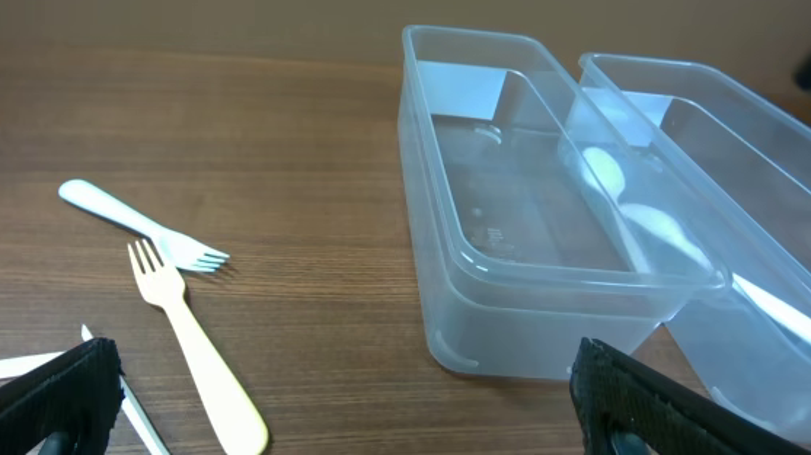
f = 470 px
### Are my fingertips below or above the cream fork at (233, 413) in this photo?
Above.

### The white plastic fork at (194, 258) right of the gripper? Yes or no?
No.

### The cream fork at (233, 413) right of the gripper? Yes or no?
No.

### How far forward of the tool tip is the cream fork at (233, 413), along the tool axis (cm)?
9.5

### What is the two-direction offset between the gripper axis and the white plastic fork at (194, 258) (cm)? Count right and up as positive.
-10.4, -10.7

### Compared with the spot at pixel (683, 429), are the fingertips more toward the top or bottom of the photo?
Top.

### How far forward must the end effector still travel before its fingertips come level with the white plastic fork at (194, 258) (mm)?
196

